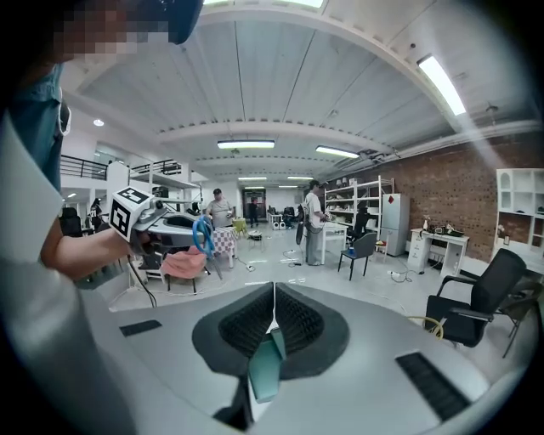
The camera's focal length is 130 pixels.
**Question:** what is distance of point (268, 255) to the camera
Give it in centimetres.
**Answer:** 351.0 centimetres

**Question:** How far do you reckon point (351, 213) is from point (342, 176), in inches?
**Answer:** 74.5 inches

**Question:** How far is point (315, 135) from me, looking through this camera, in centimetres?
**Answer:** 261.9 centimetres

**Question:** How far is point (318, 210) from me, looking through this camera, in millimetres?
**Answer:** 2423 millimetres

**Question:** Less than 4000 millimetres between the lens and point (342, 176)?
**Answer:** no

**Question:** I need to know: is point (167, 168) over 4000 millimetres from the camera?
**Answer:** yes

